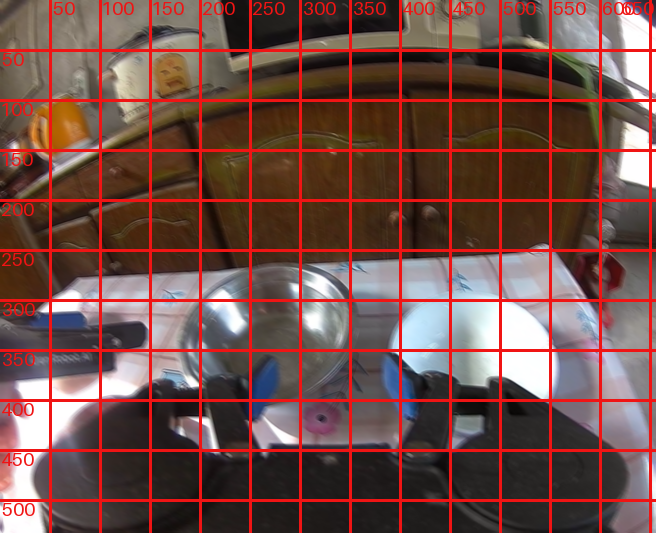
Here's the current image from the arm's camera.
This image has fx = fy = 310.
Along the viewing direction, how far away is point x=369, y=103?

Close to 41.4 cm.

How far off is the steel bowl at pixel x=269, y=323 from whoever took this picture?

31.7 cm from the camera.

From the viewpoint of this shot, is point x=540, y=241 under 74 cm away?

yes

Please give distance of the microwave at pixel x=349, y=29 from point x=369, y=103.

Estimated: 16.3 cm.

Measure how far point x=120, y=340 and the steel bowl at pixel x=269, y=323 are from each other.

Best guess: 16.6 cm.

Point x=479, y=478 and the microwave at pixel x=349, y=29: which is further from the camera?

Probably the microwave at pixel x=349, y=29.

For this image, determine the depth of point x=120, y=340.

It's roughly 17.1 cm from the lens.

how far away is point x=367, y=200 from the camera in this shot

It's about 51.8 cm away.

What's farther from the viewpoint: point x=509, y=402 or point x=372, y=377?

Probably point x=372, y=377.

